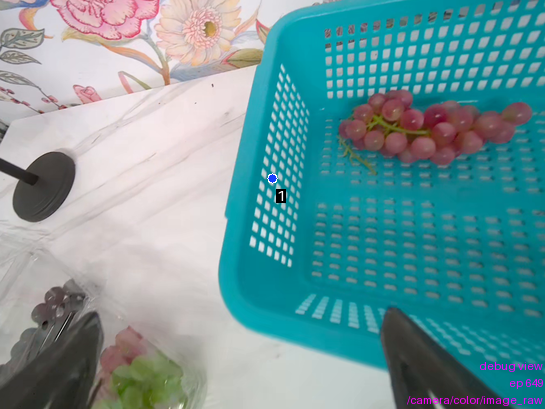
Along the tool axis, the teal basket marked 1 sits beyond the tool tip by 14.7 centimetres.
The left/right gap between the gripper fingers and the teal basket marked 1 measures 2.8 centimetres to the right.
